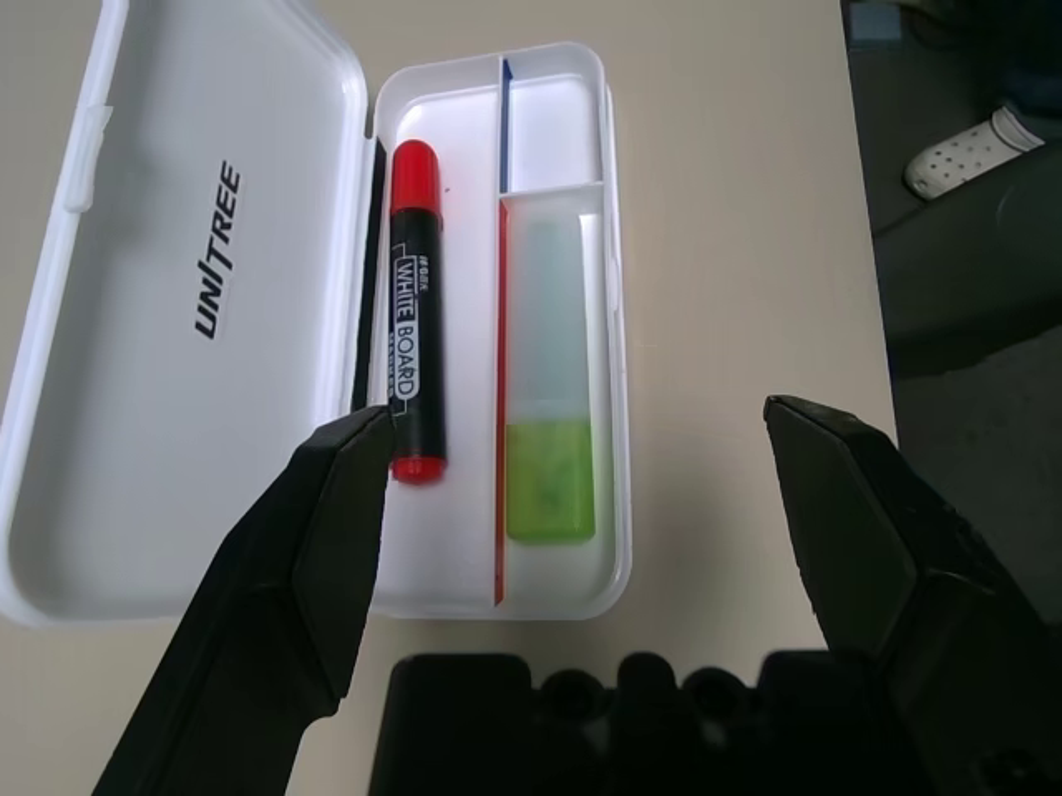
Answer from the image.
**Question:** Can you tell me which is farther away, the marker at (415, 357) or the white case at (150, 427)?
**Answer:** the marker

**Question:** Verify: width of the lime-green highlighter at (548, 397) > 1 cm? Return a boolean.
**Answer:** true

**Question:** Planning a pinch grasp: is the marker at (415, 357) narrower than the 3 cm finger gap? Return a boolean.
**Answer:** true

